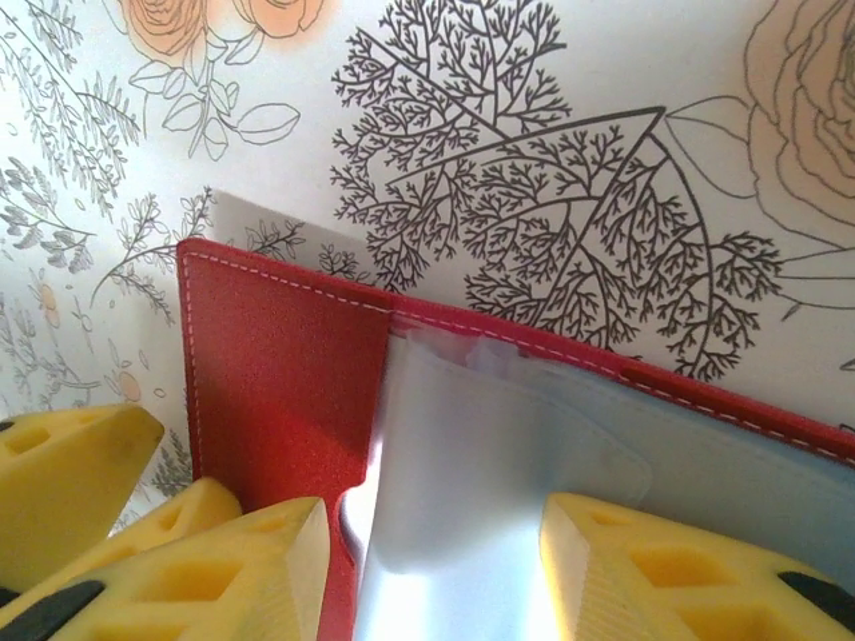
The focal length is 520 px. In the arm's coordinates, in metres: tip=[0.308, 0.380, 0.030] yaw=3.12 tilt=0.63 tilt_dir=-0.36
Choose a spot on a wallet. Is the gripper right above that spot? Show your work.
Wallet: at (432, 419)
Where the gripper would land: (460, 498)
Error right in the picture ≈ -0.006 m
Error up in the picture ≈ 0.015 m
Picture right, in the arm's axes = (cos(yaw), sin(yaw)) = (cos(3.12), sin(3.12)) = (-1.000, 0.022)
Picture up, in the arm's axes = (-sin(yaw), cos(yaw)) = (-0.022, -1.000)
Move = error right × picture right + error up × picture up = -0.006 × (-1.000, 0.022) + 0.015 × (-0.022, -1.000) = (0.006, -0.015) m
Target = tip + move = (0.308, 0.380) + (0.006, -0.015) = (0.314, 0.365) m
Length of the move = √(0.006² + (-0.015)²) = 0.016 m
Lined up (within 0.02 m)? 0.016 < 0.02, so yes
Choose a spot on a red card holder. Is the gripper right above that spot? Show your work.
Red card holder: at (286, 341)
Where the gripper would land: (460, 498)
Error right in the picture ≈ -0.043 m
Error up in the picture ≈ 0.025 m
Picture right, in the arm's axes = (cos(yaw), sin(yaw)) = (cos(3.12), sin(3.12)) = (-1.000, 0.022)
Picture up, in the arm's axes = (-sin(yaw), cos(yaw)) = (-0.022, -1.000)
Move = error right × picture right + error up × picture up = -0.043 × (-1.000, 0.022) + 0.025 × (-0.022, -1.000) = (0.042, -0.026) m
Target = tip + move = (0.308, 0.380) + (0.042, -0.026) = (0.350, 0.354) m
Length of the move = √(0.042² + (-0.026)²) = 0.049 m
Lined up (within 0.02 m)? 0.049 ≥ 0.02, so no
